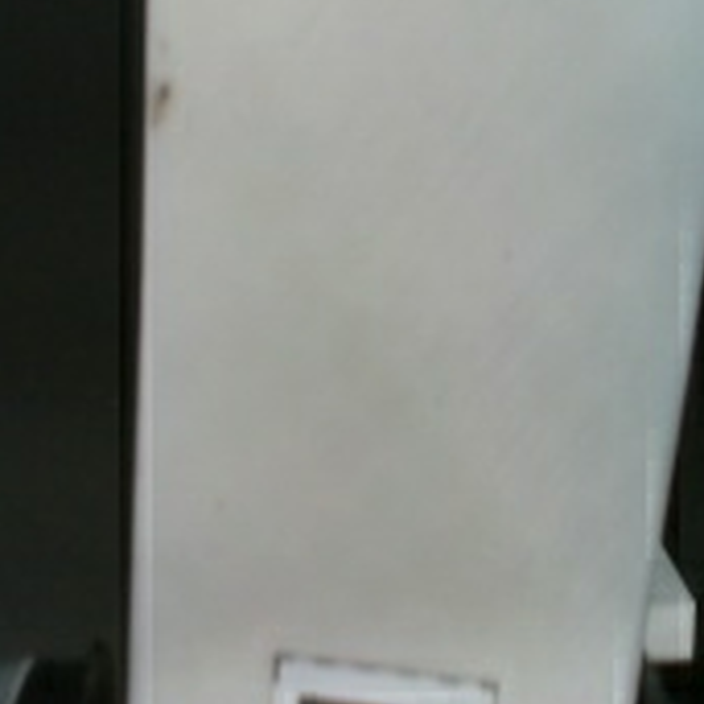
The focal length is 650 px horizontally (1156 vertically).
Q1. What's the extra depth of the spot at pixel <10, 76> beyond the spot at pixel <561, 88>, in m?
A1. 0.159

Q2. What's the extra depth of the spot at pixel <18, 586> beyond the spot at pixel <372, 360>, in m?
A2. 0.188

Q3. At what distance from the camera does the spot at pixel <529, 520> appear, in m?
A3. 0.075

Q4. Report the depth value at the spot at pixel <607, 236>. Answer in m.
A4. 0.070

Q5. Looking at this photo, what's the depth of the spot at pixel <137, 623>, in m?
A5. 0.069

